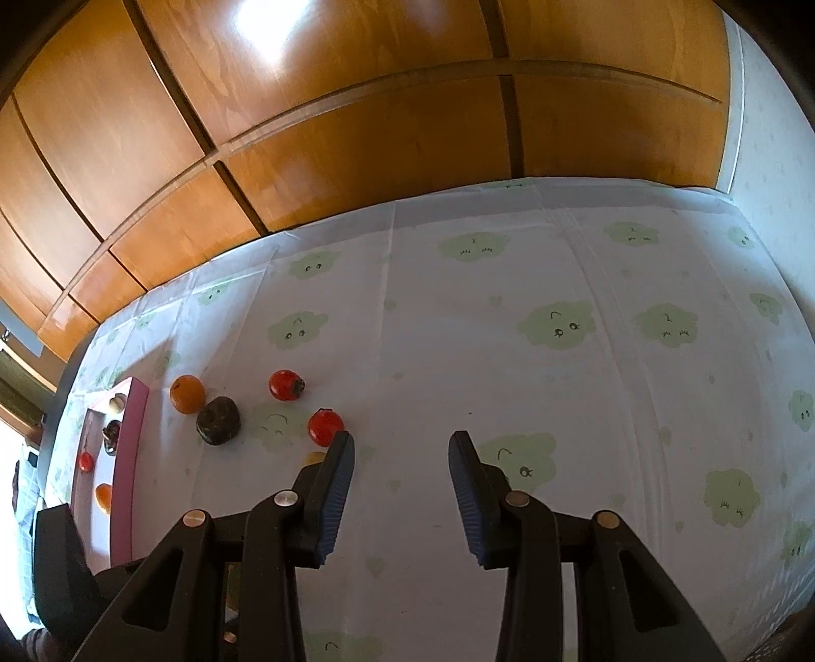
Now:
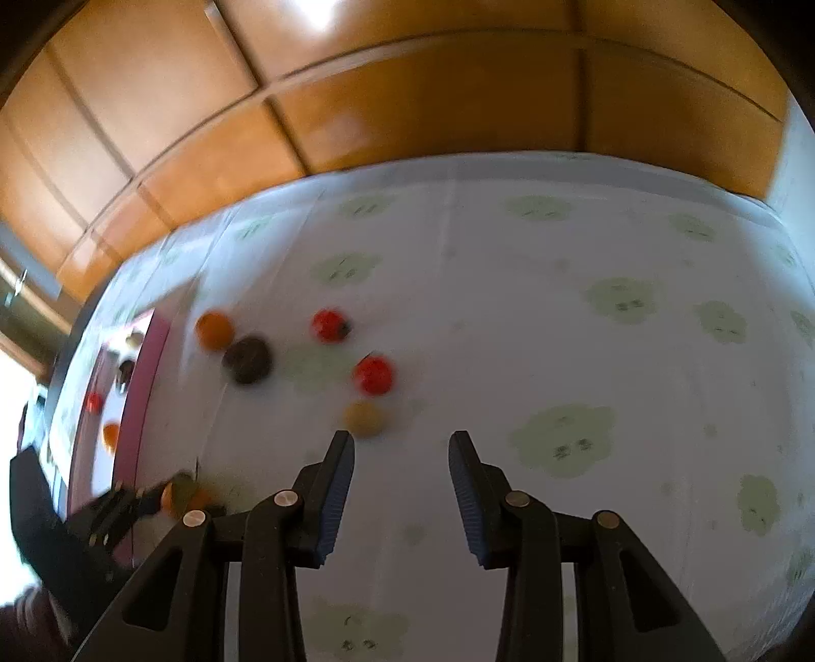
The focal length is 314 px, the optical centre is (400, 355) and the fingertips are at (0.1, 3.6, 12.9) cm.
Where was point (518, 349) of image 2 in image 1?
[456, 390]
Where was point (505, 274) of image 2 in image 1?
[441, 319]
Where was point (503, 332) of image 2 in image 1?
[441, 376]
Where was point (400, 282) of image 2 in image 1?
[346, 338]
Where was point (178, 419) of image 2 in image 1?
[164, 478]
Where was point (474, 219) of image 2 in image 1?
[412, 266]
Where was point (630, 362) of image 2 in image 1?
[568, 386]
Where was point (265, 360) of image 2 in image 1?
[234, 420]
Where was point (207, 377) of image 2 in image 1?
[185, 438]
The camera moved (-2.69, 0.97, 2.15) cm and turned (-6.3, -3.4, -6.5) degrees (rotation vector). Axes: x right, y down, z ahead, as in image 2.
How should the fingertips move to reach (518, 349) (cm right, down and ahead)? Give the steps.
Match in image 1: (456, 390)
Lens distortion: too large to triangulate
Depth ≈ 19.4 cm
Right of the camera ≈ 7.6 cm
Down from the camera ≈ -0.4 cm
Offset = (right, down, depth) - fingertips = (7.6, -0.4, 19.4) - (0.1, 3.6, 12.9) = (7.5, -4.0, 6.5) cm
Between the fingers? no
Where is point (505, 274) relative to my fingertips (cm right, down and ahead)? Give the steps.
Match in image 1: (441, 319)
Lens distortion: too large to triangulate
Depth ≈ 22.5 cm
Right of the camera ≈ 8.0 cm
Down from the camera ≈ -6.2 cm
Offset = (right, down, depth) - fingertips = (8.0, -6.2, 22.5) - (0.1, 3.6, 12.9) = (7.9, -9.8, 9.6) cm
Between the fingers? no
